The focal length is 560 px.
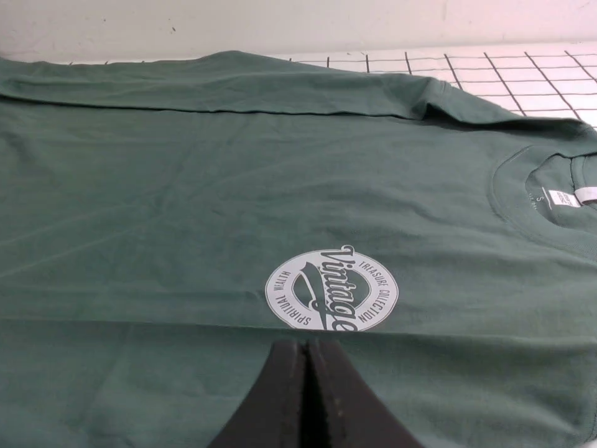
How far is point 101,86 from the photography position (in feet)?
2.173

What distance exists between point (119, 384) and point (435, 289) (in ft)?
0.652

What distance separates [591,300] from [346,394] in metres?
0.317

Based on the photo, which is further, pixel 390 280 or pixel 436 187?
pixel 436 187

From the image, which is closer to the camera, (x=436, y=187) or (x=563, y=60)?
(x=436, y=187)

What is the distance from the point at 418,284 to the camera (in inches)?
14.45

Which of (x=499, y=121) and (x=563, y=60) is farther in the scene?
(x=563, y=60)

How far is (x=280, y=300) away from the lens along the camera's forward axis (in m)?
0.355

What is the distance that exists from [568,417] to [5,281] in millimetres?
343

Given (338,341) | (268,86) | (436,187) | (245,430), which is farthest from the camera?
(268,86)

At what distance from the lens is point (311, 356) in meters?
0.104

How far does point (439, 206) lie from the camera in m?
0.448

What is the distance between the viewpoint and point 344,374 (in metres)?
0.097

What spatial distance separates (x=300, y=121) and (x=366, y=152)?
0.092 metres

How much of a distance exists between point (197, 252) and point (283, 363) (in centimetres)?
30.7

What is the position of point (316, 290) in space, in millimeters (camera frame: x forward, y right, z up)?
(363, 11, -43)

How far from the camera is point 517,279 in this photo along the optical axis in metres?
0.373

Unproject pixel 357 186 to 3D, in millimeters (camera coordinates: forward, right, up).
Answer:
(474, 49, 32)

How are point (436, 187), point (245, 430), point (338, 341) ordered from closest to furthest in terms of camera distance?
point (245, 430) → point (338, 341) → point (436, 187)

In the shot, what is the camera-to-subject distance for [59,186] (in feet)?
1.565

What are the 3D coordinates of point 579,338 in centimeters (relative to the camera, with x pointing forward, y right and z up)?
(32.4, 15.9, -6.5)

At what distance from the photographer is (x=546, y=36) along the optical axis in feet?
2.565

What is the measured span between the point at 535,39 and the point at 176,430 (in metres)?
0.730
